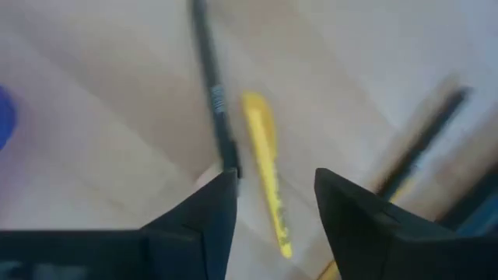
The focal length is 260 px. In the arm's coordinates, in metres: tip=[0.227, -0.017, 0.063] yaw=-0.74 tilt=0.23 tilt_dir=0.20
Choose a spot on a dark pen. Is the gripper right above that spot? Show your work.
Dark pen: pixel (213, 98)
Spot straight below the gripper: (248, 147)
Gap right in the picture ≈ -0.025 m
Gap up in the picture ≈ 0.036 m
Picture right, in the arm's axes = (cos(yaw), sin(yaw)) = (cos(-0.74), sin(-0.74)) = (0.738, -0.674)
Picture up, in the arm's axes = (-sin(yaw), cos(yaw)) = (0.674, 0.738)
Move = gap right · picture right + gap up · picture up = -0.025 · (0.738, -0.674) + 0.036 · (0.674, 0.738) = (0.006, 0.043) m
Target = tip + move = (0.227, -0.017) + (0.006, 0.043) = (0.233, 0.026) m
Distance to move = √(0.006² + 0.043²) = 0.043 m
Lined up (within 0.02 m)? 0.043 ≥ 0.02, so no
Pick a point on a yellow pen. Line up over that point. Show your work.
Yellow pen: pixel (265, 180)
Spot straight below the gripper: (248, 147)
Gap right in the picture ≈ 0.013 m
Gap up in the picture ≈ -0.025 m
Picture right, in the arm's axes = (cos(yaw), sin(yaw)) = (cos(-0.74), sin(-0.74)) = (0.738, -0.674)
Picture up, in the arm's axes = (-sin(yaw), cos(yaw)) = (0.674, 0.738)
Move = gap right · picture right + gap up · picture up = 0.013 · (0.738, -0.674) + (-0.025) · (0.674, 0.738) = (-0.007, -0.027) m
Target = tip + move = (0.227, -0.017) + (-0.007, -0.027) = (0.220, -0.044) m
Distance to move = √((-0.007)² + (-0.027)²) = 0.028 m
Already lined up (within 0.02 m)? 0.028 ≥ 0.02, so no
